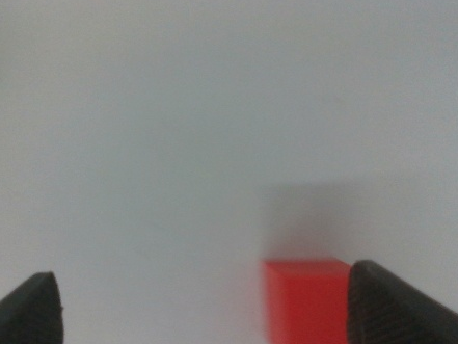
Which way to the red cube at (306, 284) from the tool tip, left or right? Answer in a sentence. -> The red cube at (306, 284) is positioned to the gripper's right.
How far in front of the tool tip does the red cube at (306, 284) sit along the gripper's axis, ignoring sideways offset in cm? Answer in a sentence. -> Counting only the direction the gripper points, the red cube at (306, 284) is ahead of the jaw tips by 9.8 cm.
